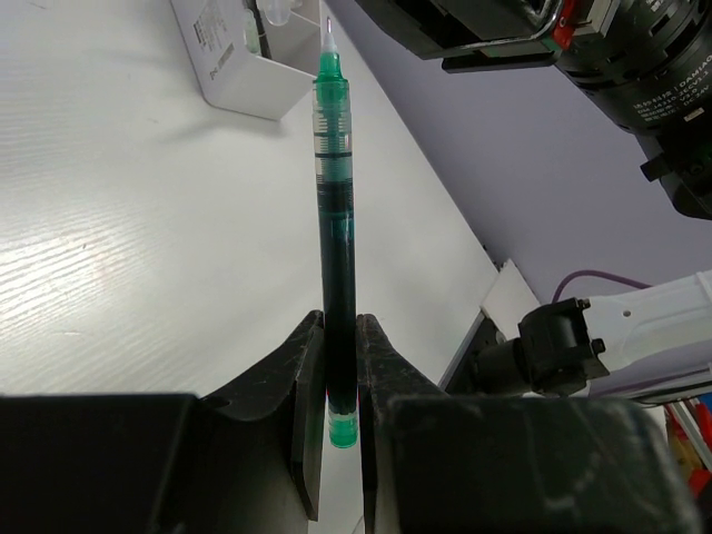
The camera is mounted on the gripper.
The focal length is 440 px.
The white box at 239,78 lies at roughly 0.375 metres from the camera.
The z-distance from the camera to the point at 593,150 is 0.634 metres.
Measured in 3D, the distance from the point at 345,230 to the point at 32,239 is 0.230 metres.
